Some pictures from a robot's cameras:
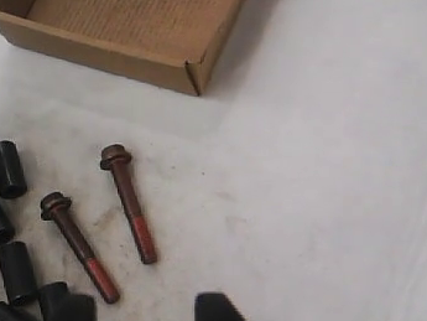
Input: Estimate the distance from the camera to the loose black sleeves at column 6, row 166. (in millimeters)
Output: 368 millimetres
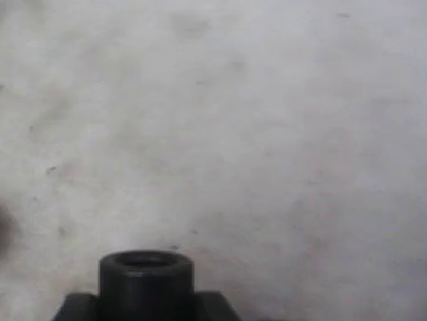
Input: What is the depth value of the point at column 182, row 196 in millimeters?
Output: 140 millimetres
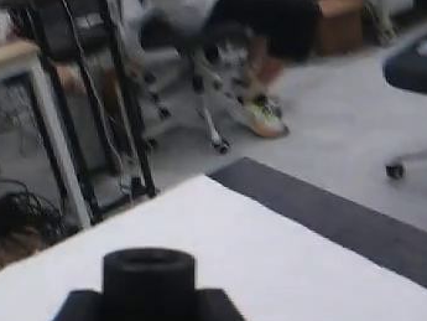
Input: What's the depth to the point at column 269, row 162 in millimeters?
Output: 2382 millimetres
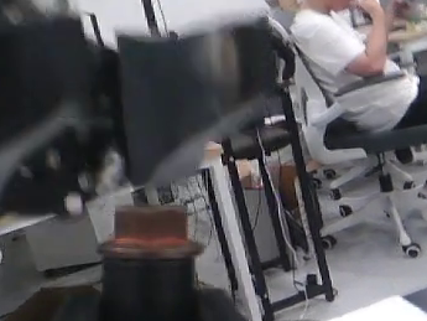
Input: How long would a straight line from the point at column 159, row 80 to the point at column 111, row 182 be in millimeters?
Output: 48 millimetres
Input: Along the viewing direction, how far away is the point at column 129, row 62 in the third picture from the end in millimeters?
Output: 135 millimetres
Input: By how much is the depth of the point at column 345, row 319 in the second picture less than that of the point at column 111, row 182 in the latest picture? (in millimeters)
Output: 72 millimetres
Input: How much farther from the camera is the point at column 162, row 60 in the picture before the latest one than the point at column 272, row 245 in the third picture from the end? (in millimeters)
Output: 2327 millimetres
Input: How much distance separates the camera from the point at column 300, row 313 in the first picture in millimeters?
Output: 324 millimetres
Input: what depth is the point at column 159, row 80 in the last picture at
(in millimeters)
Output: 193 millimetres
